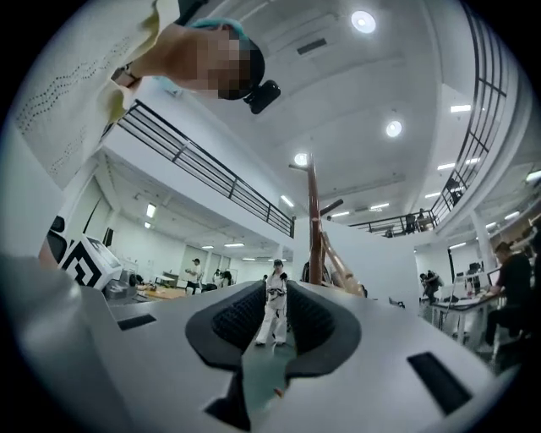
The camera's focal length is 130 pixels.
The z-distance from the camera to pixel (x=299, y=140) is 4.68 meters.
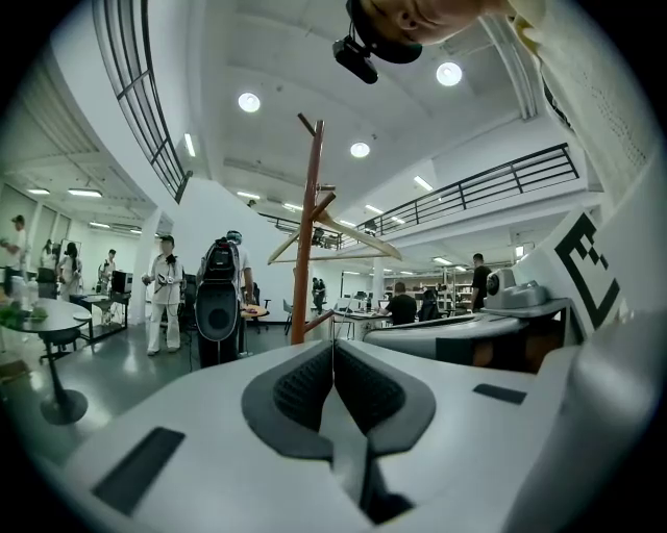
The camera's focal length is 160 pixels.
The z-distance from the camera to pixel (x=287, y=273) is 4.75 meters.
